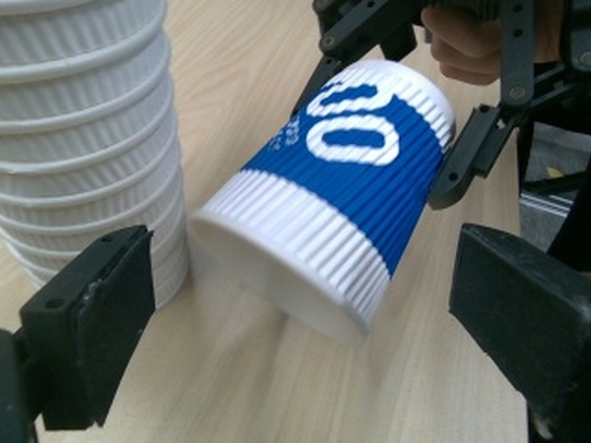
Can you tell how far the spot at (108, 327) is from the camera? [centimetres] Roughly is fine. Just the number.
7

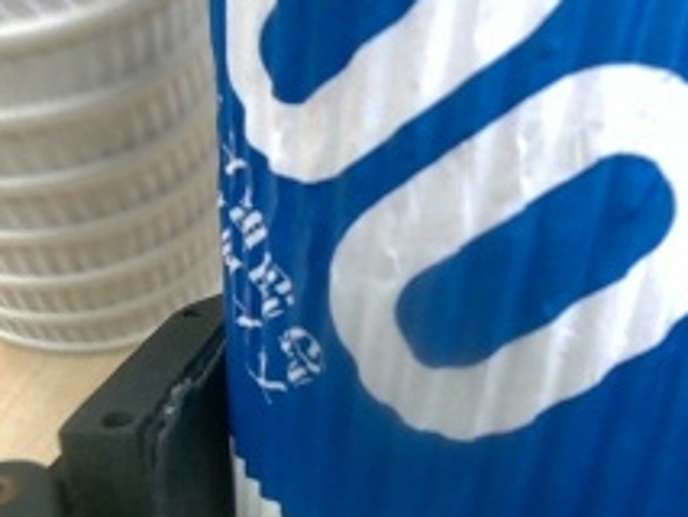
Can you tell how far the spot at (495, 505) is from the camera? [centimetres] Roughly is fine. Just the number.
5

